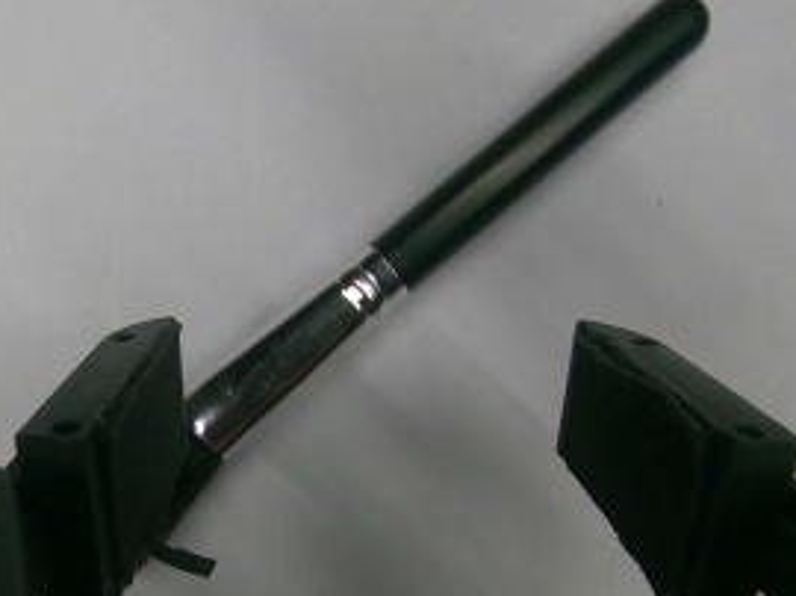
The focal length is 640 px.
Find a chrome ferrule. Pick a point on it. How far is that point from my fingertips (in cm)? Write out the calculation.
Where the fingertips would meet: pixel (374, 385), depth ≈ 11.2 cm
Chrome ferrule: pixel (243, 390), depth ≈ 11.5 cm
Forward = object depth − fingertip depth = 11.5 − 11.2 = 0.3 cm
Right of the fingertips ≈ -2.3 cm
Down from the fingertips ≈ 0.1 cm
Straight-line distance = √(forward² + right² + down²) = √(0.3² + (-2.3)² + 0.1²) = 2.3 cm
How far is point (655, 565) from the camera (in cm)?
7.3
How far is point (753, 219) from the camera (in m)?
0.12
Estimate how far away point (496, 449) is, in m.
0.13
